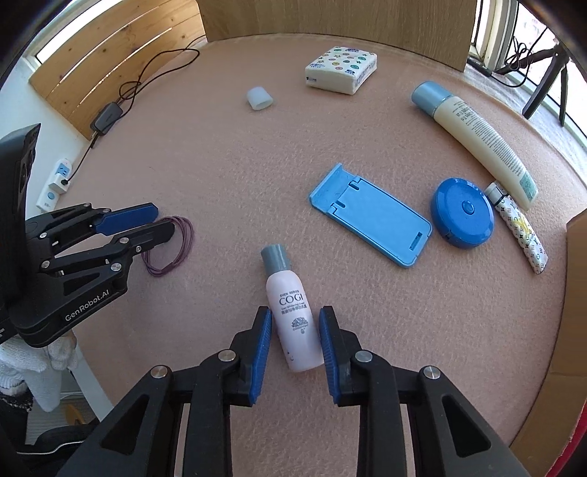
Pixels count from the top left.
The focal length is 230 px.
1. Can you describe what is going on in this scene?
Two black robot grippers are working over a table with a plain brownish top, and one of them is positioned around a small bottle. Other small things are spread across the table, including a blue plastic holder, a round blue item, a patterned box and a larger tube. A cardboard box stands at the right edge, and a cable and a power strip can be seen at the upper left.
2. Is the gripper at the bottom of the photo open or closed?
Open
3. Please report the distance between the lens and the point located at (293, 315). Use cm.
11.3
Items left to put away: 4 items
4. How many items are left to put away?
There are 4 items left to put away.
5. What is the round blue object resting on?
The brownish tabletop
